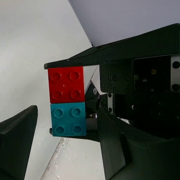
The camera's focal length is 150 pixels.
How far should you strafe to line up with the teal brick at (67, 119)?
right: 0.2 cm
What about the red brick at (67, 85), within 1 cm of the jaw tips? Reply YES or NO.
NO
